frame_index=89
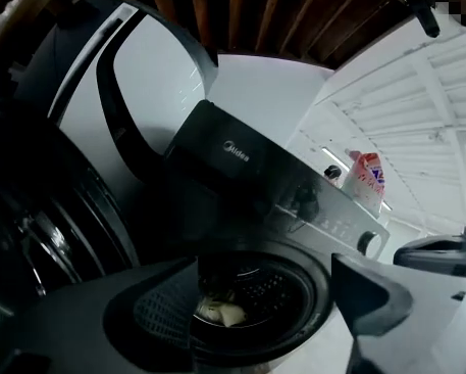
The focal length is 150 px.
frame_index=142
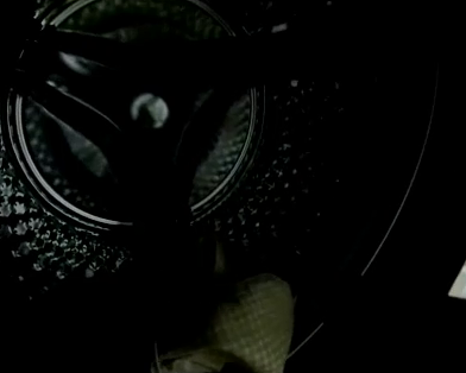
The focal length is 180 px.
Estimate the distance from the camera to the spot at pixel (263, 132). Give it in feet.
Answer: 1.3 feet
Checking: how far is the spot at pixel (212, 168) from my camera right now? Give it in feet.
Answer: 1.4 feet
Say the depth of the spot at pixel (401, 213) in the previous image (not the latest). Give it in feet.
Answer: 10.8 feet
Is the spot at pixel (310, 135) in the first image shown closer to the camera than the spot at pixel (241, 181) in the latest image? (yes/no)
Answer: No
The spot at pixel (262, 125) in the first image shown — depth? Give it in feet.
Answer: 5.3 feet
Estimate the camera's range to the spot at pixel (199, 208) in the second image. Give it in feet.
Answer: 1.4 feet
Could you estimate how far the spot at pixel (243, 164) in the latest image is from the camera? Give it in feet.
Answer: 1.4 feet
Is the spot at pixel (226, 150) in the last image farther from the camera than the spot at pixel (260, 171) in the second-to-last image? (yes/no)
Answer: Yes
